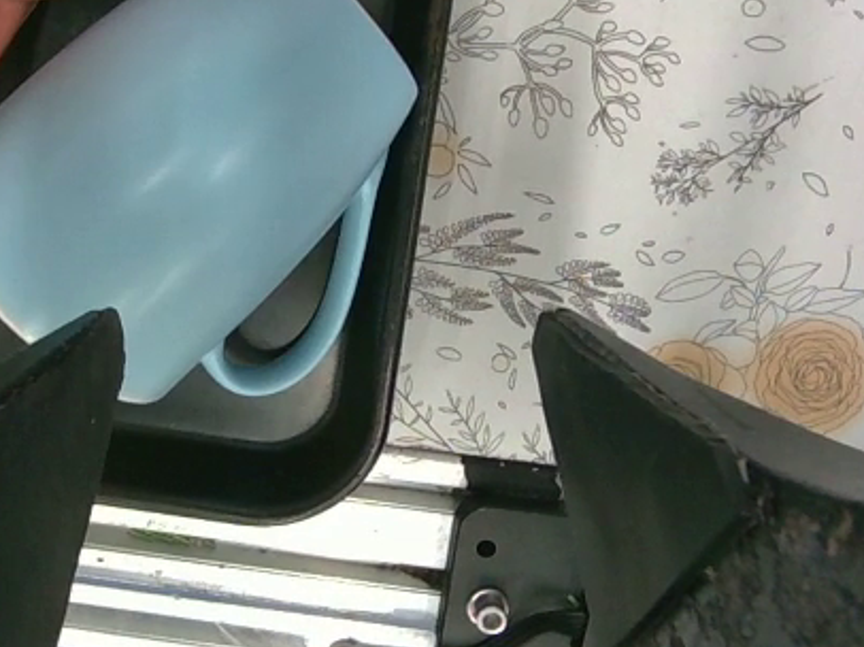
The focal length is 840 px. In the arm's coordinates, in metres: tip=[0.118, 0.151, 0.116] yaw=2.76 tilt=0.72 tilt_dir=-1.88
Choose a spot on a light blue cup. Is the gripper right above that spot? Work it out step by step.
Light blue cup: at (177, 156)
Where the gripper would land: (353, 243)
Offset right in the image ≈ -0.035 m
Offset up in the image ≈ 0.029 m
Image right, in the arm's axes = (cos(yaw), sin(yaw)) = (cos(2.76), sin(2.76)) = (-0.928, 0.372)
Image up, in the arm's axes = (-sin(yaw), cos(yaw)) = (-0.372, -0.928)
Move = offset right * image right + offset up * image up = -0.035 * (-0.928, 0.372) + 0.029 * (-0.372, -0.928) = (0.022, -0.040) m
Goal = tip + move = (0.118, 0.151) + (0.022, -0.040) = (0.140, 0.111) m
Distance to move = sqrt(0.022^2 + (-0.040)^2) = 0.046 m
Lined up (within 0.02 m)? 0.046 >= 0.02, so no
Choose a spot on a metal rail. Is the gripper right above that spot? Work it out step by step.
Metal rail: at (284, 603)
Where the gripper would land: (353, 243)
Offset right in the image ≈ -0.023 m
Offset up in the image ≈ -0.127 m
Image right, in the arm's axes = (cos(yaw), sin(yaw)) = (cos(2.76), sin(2.76)) = (-0.928, 0.372)
Image up, in the arm's axes = (-sin(yaw), cos(yaw)) = (-0.372, -0.928)
Move = offset right * image right + offset up * image up = -0.023 * (-0.928, 0.372) + (-0.127) * (-0.372, -0.928) = (0.069, 0.109) m
Goal = tip + move = (0.118, 0.151) + (0.069, 0.109) = (0.187, 0.260) m
Distance to move = sqrt(0.069^2 + 0.109^2) = 0.129 m
Lined up (within 0.02 m)? 0.129 >= 0.02, so no
